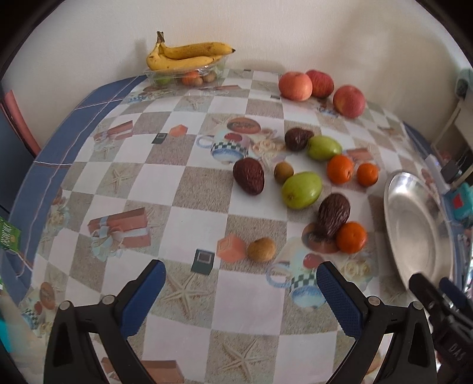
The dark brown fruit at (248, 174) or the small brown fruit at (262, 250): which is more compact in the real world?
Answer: The small brown fruit.
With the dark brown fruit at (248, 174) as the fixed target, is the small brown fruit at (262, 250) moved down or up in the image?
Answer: Up.
